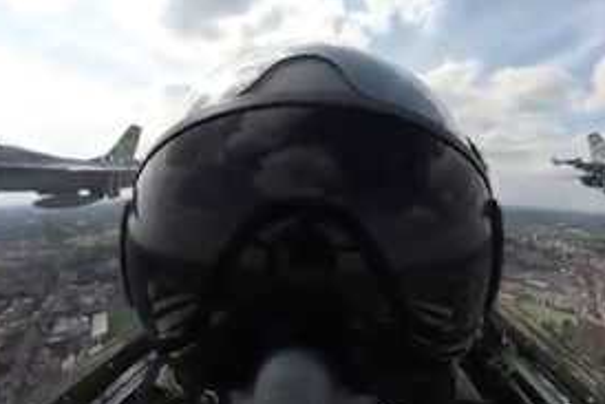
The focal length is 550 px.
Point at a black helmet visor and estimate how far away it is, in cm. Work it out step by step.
Position in the image: (316, 177)
Edge pixels: (135, 195), (489, 221)
Span in pixels = √((489 - 135)² + (221 - 195)²) = 355 px
Physical span ≈ 26.2 cm
Depth = focal length · physical span / span in pixels = 550 · 26.2 / 355 = 40.6 cm
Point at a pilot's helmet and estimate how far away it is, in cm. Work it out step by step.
Position in the image: (316, 204)
Edge pixels: (135, 199), (497, 213)
Span in pixels = √((497 - 135)² + (213 - 199)²) = 362 px
Physical span ≈ 26.7 cm
Depth = focal length · physical span / span in pixels = 550 · 26.7 / 362 = 40.6 cm
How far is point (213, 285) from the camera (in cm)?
39.7
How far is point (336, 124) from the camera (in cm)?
40.5
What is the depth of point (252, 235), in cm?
38.9
